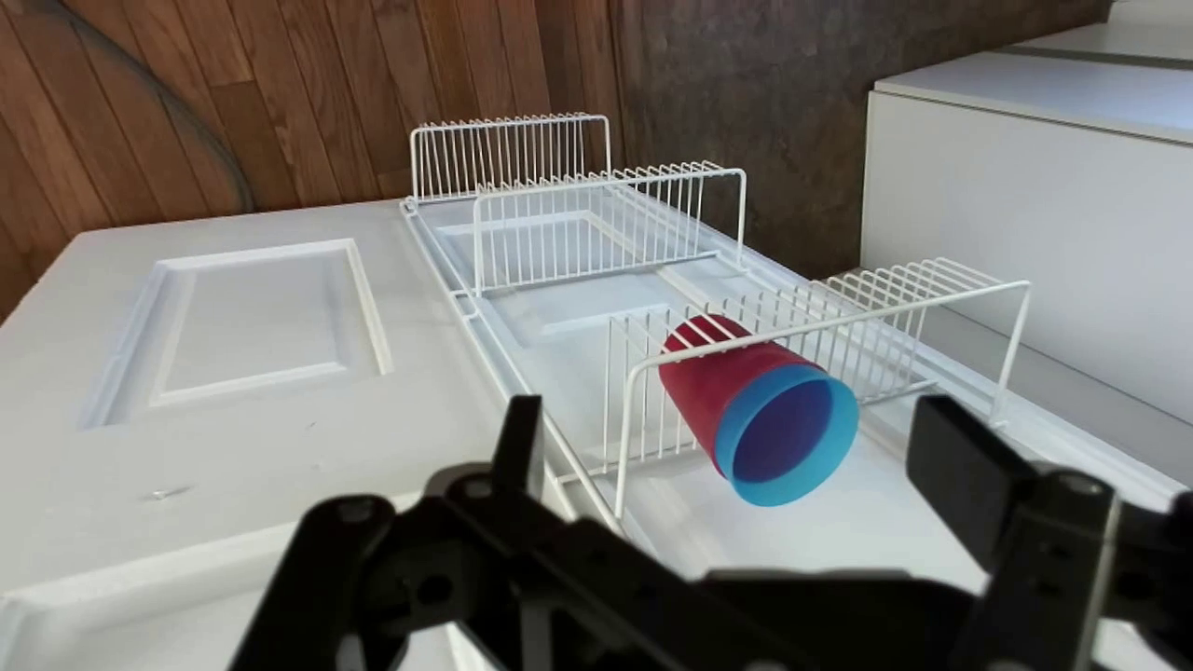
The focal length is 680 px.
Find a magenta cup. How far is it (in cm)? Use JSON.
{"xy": [768, 411], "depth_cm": 35.4}
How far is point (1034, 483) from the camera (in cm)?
12.0
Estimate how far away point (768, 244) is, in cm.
132.2
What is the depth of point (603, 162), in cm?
114.1
